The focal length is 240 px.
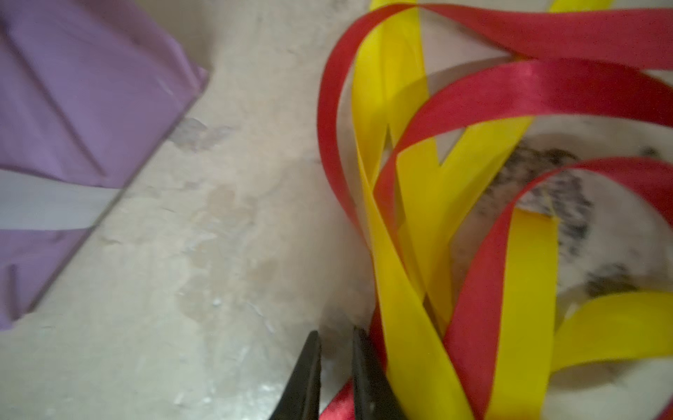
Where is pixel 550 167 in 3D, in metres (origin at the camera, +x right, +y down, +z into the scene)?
(0.088, -0.016, 0.096)

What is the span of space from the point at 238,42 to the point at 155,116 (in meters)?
0.050

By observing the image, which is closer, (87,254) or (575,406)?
(575,406)

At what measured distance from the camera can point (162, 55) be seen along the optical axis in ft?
0.291

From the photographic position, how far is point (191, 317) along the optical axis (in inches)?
4.17

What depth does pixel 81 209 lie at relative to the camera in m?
0.097

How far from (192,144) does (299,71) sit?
6.0 centimetres

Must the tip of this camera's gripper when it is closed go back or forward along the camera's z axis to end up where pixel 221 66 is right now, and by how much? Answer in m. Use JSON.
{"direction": "forward", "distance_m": 0.017}

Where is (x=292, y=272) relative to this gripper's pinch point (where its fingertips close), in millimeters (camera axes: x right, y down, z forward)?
(-19, -25, 8)

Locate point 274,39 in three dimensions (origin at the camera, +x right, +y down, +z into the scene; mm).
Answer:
(-28, -75, 111)

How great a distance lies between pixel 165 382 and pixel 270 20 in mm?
162

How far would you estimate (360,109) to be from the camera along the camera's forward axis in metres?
0.100

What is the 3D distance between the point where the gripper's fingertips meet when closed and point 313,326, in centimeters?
1.2

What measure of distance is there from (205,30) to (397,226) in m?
0.126

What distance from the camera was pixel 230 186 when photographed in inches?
4.26

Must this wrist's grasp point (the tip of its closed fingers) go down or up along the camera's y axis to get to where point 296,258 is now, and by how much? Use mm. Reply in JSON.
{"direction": "up", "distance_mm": 31}

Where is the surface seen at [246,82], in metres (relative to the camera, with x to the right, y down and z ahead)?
(-0.041, -0.055, 0.111)

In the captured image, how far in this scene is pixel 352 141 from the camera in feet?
0.342

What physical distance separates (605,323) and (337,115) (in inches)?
4.98

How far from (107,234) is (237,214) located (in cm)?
6.5

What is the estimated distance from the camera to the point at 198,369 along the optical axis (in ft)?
0.341

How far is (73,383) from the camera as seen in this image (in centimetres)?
10.9

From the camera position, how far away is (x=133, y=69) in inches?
3.29
